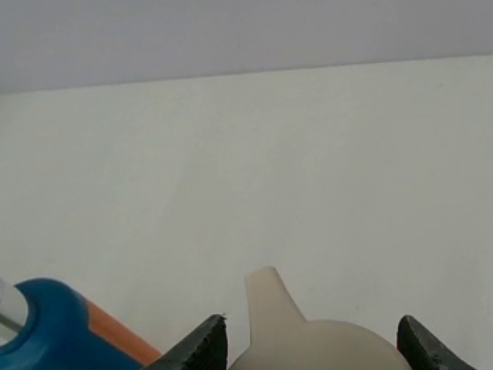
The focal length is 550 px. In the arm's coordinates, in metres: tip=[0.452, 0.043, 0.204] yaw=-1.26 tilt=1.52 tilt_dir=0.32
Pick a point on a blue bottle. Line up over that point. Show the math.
Blue bottle: at (48, 346)
Going straight down, the gripper lands at: (312, 327)
Offset right in the image ≈ -0.133 m
Offset up in the image ≈ 0.035 m (measured in the arm's xy plane; from this camera angle, the point appears below the landing spot)
Image right, in the arm's axes = (cos(yaw), sin(yaw)) = (cos(-1.26), sin(-1.26)) = (0.306, -0.952)
Image up, in the arm's axes = (-sin(yaw), cos(yaw)) = (0.952, 0.306)
Move = offset right × image right + offset up × image up = -0.133 × (0.306, -0.952) + 0.035 × (0.952, 0.306) = (-0.007, 0.137) m
Goal = tip + move = (0.452, 0.043) + (-0.007, 0.137) = (0.445, 0.180) m
Length of the move = √((-0.007)² + 0.137²) = 0.137 m
Lined up already (within 0.02 m)? 0.137 ≥ 0.02, so no
